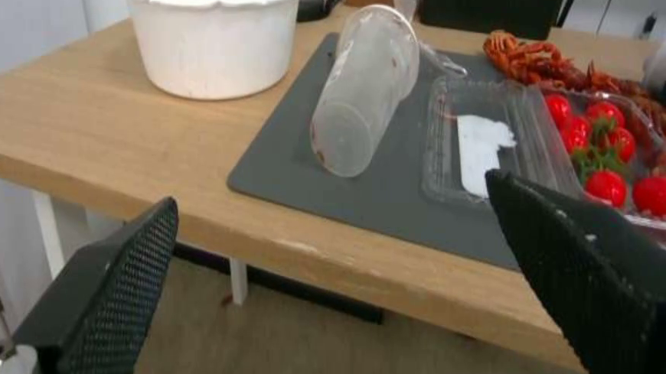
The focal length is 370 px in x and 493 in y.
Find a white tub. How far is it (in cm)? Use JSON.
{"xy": [210, 21], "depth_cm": 37.6}
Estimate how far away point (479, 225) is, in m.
0.29
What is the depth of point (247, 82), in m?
0.43
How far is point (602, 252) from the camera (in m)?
0.07
